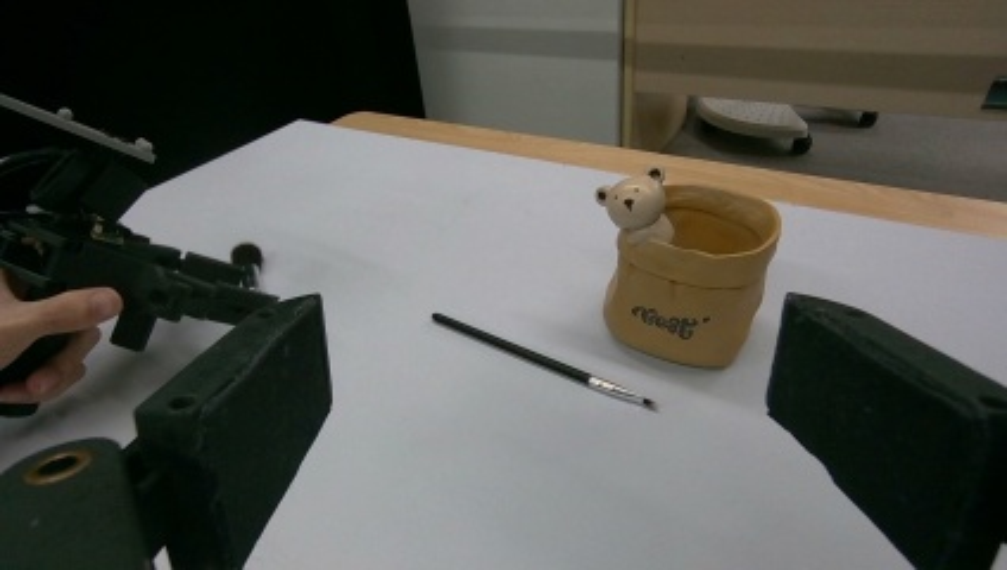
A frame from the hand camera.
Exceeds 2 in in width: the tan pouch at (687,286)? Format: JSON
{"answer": true}
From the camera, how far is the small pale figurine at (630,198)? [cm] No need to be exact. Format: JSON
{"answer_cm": 24}
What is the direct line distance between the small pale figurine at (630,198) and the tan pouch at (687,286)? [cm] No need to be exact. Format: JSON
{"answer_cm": 5}
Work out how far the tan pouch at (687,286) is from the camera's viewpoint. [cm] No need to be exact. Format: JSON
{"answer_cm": 25}
